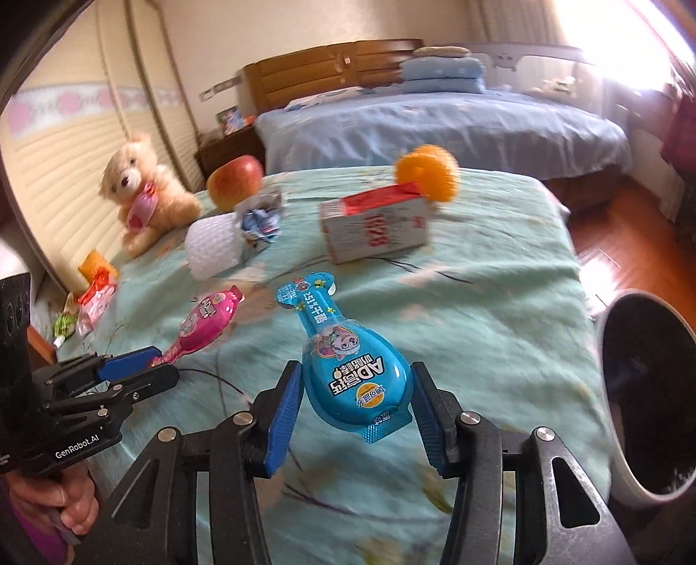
- The spot at (331, 174) or the spot at (302, 436): which one is farther away from the camera?
- the spot at (331, 174)
- At what distance from the camera does the spot at (544, 413) appear, in cm? Round it.
- 10 centimetres
- What is the distance between the camera and the spot at (320, 155), in cm? Round it.
- 45 centimetres
- Depth estimate for the spot at (484, 473), please. (Unit: cm) Round it.
- 5 centimetres
- Compute the norm of the vector from the spot at (302, 436) to the spot at (544, 413). (Unit: cm) Round it.
- 13 centimetres
